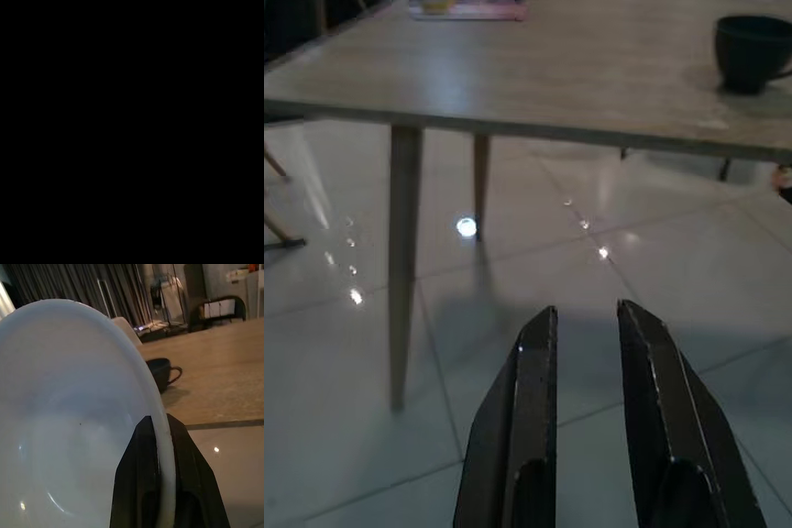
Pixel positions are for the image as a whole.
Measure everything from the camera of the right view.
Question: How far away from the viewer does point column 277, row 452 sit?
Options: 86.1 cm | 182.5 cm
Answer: 86.1 cm

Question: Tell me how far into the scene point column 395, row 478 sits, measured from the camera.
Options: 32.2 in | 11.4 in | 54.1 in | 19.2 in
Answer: 32.2 in

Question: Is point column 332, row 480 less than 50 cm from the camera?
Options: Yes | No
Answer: No

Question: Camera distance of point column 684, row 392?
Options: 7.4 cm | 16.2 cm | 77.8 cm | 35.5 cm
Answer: 7.4 cm

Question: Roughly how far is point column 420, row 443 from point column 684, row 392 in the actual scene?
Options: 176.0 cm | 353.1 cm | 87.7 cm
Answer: 87.7 cm

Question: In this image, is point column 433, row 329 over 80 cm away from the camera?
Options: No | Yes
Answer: Yes

